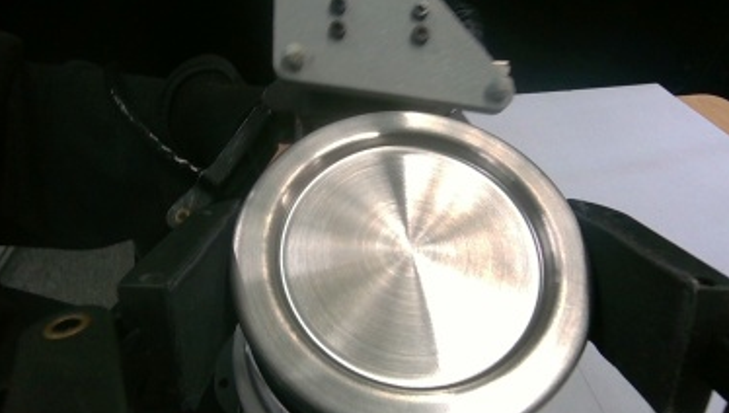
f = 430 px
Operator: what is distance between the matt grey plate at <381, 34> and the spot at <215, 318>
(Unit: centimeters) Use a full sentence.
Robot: Taking depth into account, the matt grey plate at <381, 34> and the spot at <215, 318> are 7.5 centimeters apart.
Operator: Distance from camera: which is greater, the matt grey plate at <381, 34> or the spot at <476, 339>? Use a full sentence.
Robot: Comparing the matt grey plate at <381, 34> with the spot at <476, 339>, the object at greater depth is the matt grey plate at <381, 34>.
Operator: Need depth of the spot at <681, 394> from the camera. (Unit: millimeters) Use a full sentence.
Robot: Looking through the camera, the spot at <681, 394> is about 68 millimeters away.
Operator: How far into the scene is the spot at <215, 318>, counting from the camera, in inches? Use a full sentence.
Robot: In camera coordinates, the spot at <215, 318> has a depth of 3.1 inches.
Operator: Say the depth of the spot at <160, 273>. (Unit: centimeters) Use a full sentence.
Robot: From the lens, the spot at <160, 273> is about 6.6 centimeters away.
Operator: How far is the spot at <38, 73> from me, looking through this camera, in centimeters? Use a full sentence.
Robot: The camera sees the spot at <38, 73> at a depth of 29.9 centimeters.
